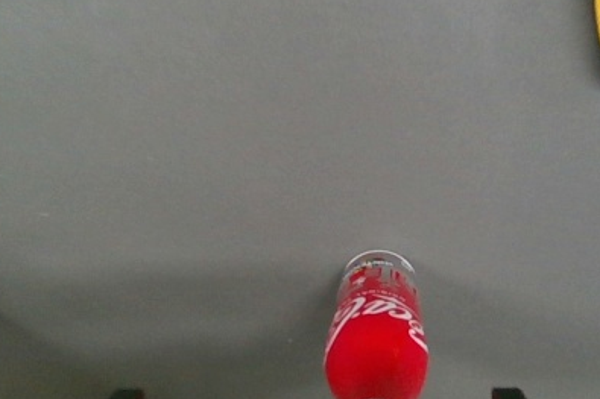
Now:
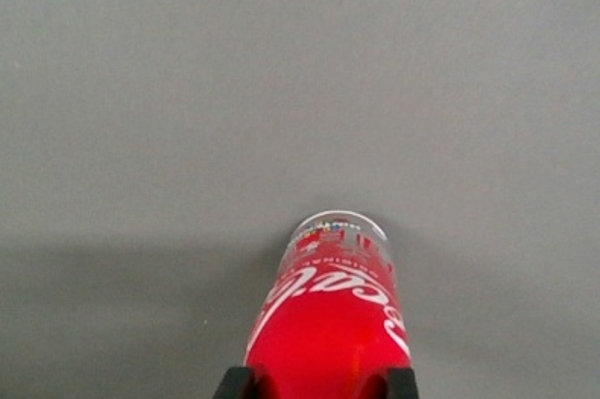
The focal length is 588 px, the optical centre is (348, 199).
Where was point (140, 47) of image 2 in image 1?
[236, 141]
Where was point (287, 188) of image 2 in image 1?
[346, 238]
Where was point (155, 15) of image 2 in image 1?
[246, 118]
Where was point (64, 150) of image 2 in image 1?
[183, 217]
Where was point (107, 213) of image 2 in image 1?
[214, 261]
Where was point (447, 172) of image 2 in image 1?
[465, 220]
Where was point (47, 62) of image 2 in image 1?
[171, 155]
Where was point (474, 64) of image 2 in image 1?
[481, 140]
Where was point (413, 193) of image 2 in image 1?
[440, 237]
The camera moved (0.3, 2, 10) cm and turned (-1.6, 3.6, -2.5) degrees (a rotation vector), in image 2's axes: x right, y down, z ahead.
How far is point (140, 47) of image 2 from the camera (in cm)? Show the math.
Match in image 1: (236, 141)
Lens distortion: small
Corrected for the turn = (236, 141) rotated by (1.6, -3.6, 2.5) degrees = (200, 118)
Shift in y = 118 - 47 = 71 px
Pixels from centre = 118 - 199 = -81 px
Depth = (focal length * move down - pixels from centre * move ahead) / shift = (588 * 2 - (-81) * 10) / 71 = (1176 - (-810)) / 71 = 1986 / 71 = 28.0 cm
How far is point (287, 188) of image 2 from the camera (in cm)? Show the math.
Match in image 1: (346, 238)
Lens distortion: small
Corrected for the turn = (346, 238) rotated by (1.6, -3.6, 2.5) degrees = (308, 221)
Shift in y = 221 - 188 = 33 px
Pixels from centre = 221 - 199 = 22 px
Depth = (focal length * move down - pixels from centre * move ahead) / shift = (588 * 2 - 22 * 10) / 33 = (1176 - 220) / 33 = 956 / 33 = 29.0 cm
